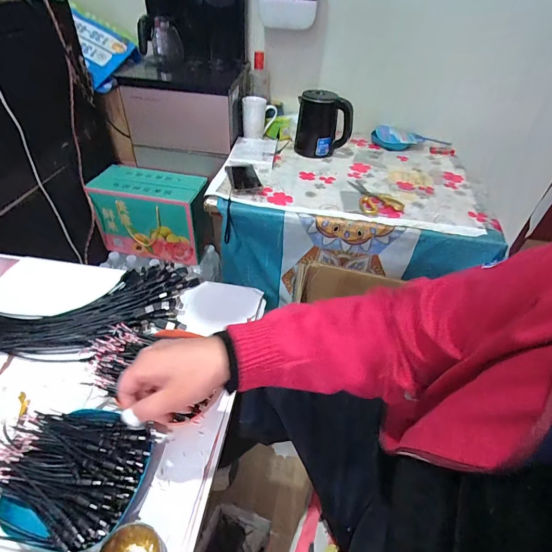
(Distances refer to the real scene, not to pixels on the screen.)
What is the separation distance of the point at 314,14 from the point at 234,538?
4.410ft

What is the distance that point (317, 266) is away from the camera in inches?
34.71

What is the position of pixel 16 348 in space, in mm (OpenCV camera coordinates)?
(-394, 110, 517)

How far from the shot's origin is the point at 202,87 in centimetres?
110.7

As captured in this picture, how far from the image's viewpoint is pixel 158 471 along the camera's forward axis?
1.335 ft

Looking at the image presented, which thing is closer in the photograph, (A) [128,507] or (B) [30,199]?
(A) [128,507]

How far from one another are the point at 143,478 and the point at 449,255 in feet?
2.58

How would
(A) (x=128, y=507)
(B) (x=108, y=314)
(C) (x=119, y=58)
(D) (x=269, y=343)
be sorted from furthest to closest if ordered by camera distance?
(C) (x=119, y=58), (B) (x=108, y=314), (A) (x=128, y=507), (D) (x=269, y=343)

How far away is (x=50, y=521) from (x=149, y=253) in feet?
2.81

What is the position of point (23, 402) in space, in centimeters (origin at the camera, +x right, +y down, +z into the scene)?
(-34.4, 17.2, 46.4)

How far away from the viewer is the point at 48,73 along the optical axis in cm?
78.6

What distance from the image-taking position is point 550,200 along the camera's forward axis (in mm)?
1433

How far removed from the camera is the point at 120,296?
585 millimetres

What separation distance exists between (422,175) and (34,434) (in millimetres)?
1072

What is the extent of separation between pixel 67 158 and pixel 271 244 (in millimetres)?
577

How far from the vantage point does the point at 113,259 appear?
1.13 meters

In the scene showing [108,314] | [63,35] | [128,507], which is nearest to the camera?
[128,507]

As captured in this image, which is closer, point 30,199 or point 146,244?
point 30,199

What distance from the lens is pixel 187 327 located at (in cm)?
57.7

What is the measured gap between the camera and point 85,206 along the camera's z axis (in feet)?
3.16

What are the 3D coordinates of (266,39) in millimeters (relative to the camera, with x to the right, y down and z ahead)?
(-30, -727, 1048)

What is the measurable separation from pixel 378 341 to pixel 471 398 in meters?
0.11

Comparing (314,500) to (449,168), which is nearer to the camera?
(314,500)
